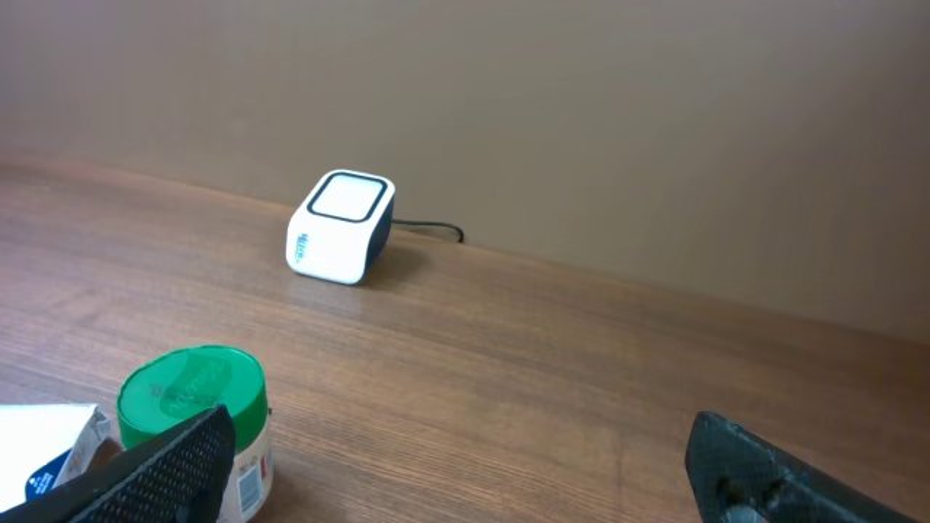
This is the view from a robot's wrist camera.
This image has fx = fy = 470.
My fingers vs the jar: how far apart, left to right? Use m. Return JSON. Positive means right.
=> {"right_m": -0.132}
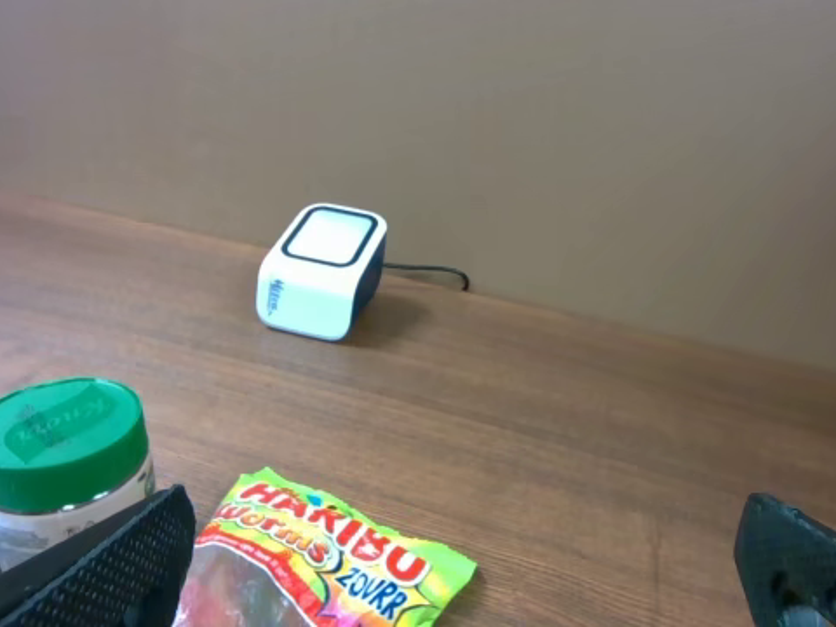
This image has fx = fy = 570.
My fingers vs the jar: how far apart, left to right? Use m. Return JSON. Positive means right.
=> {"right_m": -0.172}
